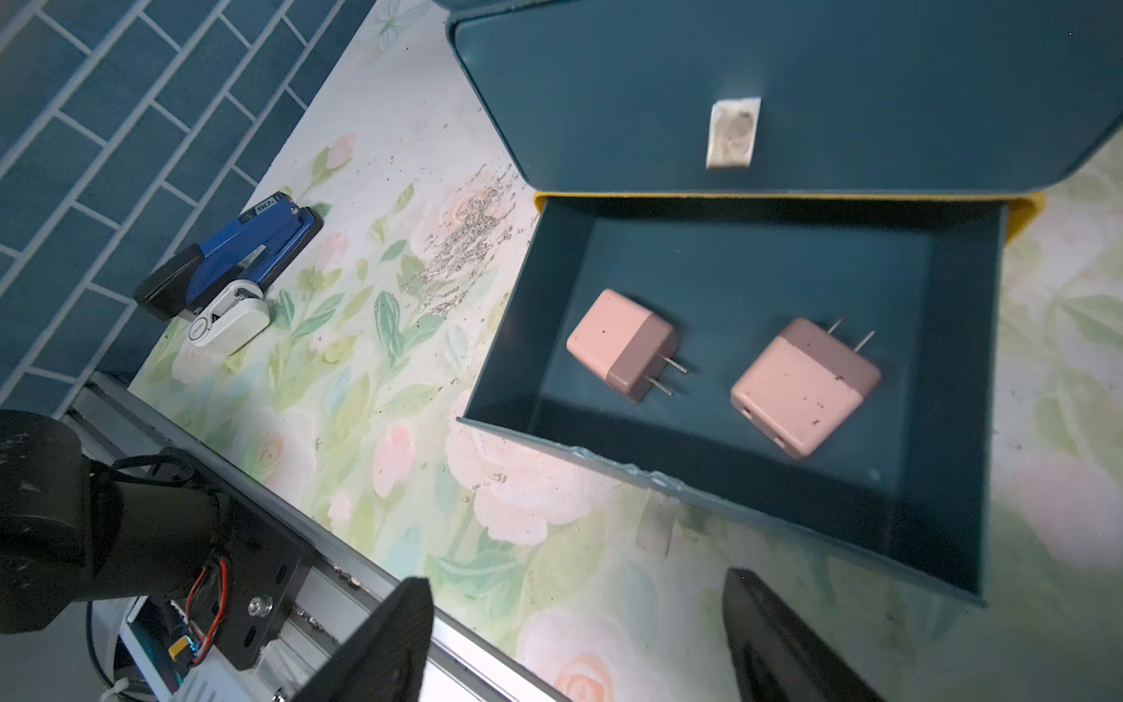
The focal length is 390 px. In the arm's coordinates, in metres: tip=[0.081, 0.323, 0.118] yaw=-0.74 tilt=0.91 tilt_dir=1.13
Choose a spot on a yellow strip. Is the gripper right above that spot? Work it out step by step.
Yellow strip: at (1027, 206)
Spot straight below the gripper: (647, 562)
Gap right in the picture: about 0.142 m
Gap up in the picture: about 0.104 m
Picture right, in the arm's axes = (cos(yaw), sin(yaw)) = (cos(-0.74), sin(-0.74)) = (0.738, -0.674)
Picture up, in the arm's axes = (-sin(yaw), cos(yaw)) = (0.674, 0.738)
Move = gap right * picture right + gap up * picture up = 0.142 * (0.738, -0.674) + 0.104 * (0.674, 0.738) = (0.175, -0.019) m
New position = tip + move = (0.081, 0.323) + (0.175, -0.019) = (0.256, 0.304) m
Length of the move = sqrt(0.175^2 + (-0.019)^2) = 0.176 m
Lined up (within 0.02 m)? 0.176 >= 0.02, so no
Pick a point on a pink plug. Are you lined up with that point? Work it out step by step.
Pink plug: at (626, 344)
Spot straight below the gripper: (647, 562)
Gap right in the picture: about 0.002 m
Gap up in the picture: about 0.094 m
Picture right, in the arm's axes = (cos(yaw), sin(yaw)) = (cos(-0.74), sin(-0.74)) = (0.738, -0.674)
Picture up, in the arm's axes = (-sin(yaw), cos(yaw)) = (0.674, 0.738)
Move = gap right * picture right + gap up * picture up = 0.002 * (0.738, -0.674) + 0.094 * (0.674, 0.738) = (0.065, 0.068) m
New position = tip + move = (0.081, 0.323) + (0.065, 0.068) = (0.146, 0.391) m
Length of the move = sqrt(0.065^2 + 0.068^2) = 0.094 m
Lined up (within 0.02 m)? 0.094 >= 0.02, so no
